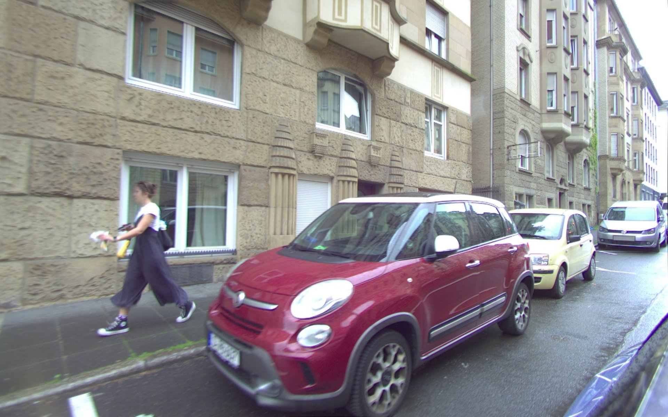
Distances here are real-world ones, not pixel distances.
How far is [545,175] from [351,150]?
13906mm

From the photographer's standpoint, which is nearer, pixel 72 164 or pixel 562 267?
pixel 72 164

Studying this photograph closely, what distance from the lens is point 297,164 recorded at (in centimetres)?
747

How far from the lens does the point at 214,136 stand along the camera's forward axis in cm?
640

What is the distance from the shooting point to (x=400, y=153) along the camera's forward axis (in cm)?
993

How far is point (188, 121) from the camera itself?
19.8 ft

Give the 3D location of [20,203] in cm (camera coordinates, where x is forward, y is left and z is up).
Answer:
(464, 415, 1)

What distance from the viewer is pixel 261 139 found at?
7003 mm

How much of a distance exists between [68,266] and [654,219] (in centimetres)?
1712

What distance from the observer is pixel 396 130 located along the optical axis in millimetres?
9877

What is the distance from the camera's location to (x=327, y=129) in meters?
8.17

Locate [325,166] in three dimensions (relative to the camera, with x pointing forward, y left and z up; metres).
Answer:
(8.10, 0.11, 0.87)

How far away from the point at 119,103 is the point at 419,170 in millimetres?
7990

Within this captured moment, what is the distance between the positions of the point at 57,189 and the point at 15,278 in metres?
1.24

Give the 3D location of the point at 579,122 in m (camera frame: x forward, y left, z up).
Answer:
(19.96, -14.46, 4.59)

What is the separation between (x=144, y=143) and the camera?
562cm

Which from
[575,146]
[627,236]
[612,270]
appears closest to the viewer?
[612,270]

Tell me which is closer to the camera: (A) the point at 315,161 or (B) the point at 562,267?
(B) the point at 562,267

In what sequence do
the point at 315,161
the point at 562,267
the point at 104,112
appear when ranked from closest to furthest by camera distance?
1. the point at 104,112
2. the point at 562,267
3. the point at 315,161

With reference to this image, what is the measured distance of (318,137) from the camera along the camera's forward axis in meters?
7.85

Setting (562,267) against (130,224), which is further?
(562,267)

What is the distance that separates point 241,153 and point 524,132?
49.3ft

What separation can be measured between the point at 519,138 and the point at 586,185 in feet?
35.4
